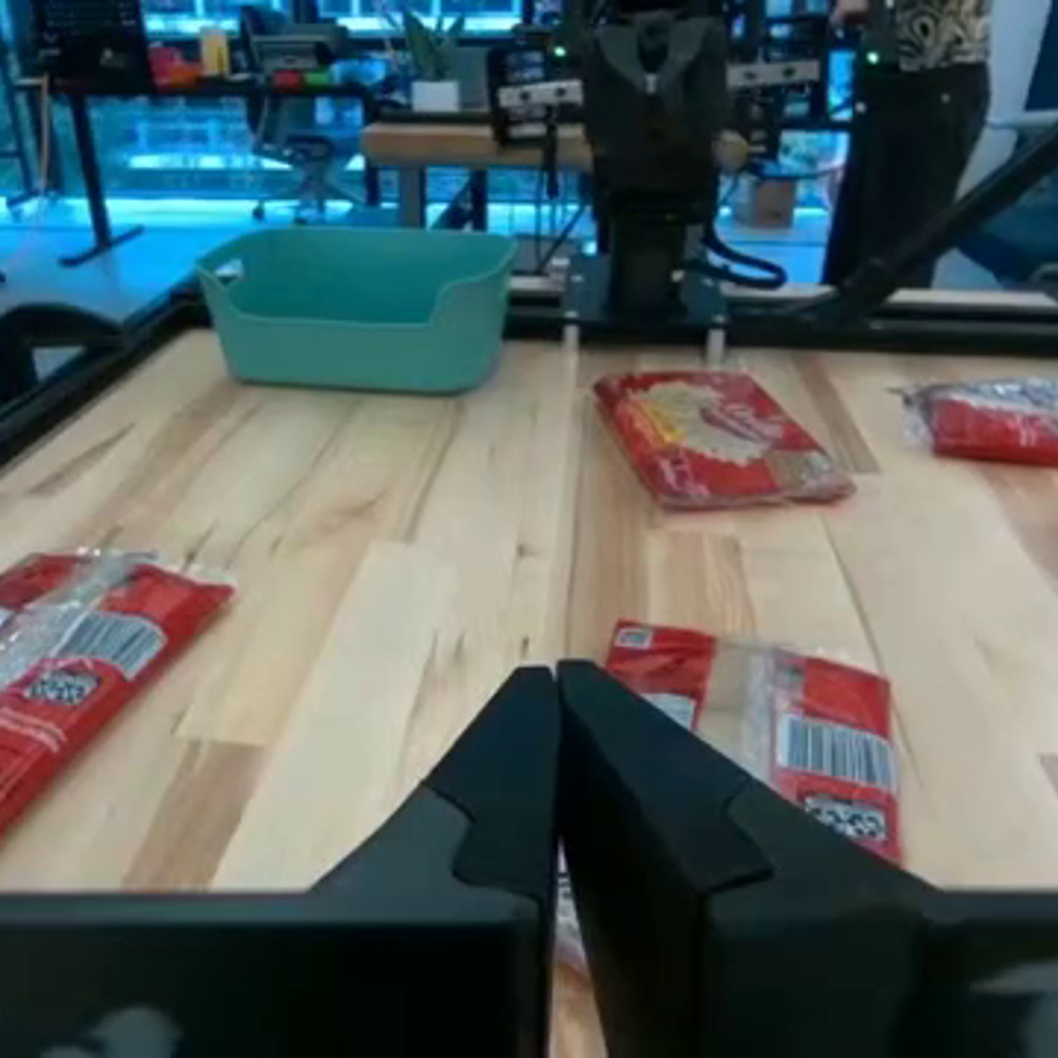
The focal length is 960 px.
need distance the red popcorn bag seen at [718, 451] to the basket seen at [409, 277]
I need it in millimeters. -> 303 millimeters
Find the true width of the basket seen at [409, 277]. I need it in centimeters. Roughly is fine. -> 19 centimeters
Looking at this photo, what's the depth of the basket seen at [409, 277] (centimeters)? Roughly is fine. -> 71 centimeters
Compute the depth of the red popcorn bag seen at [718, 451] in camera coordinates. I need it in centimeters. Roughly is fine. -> 51 centimeters
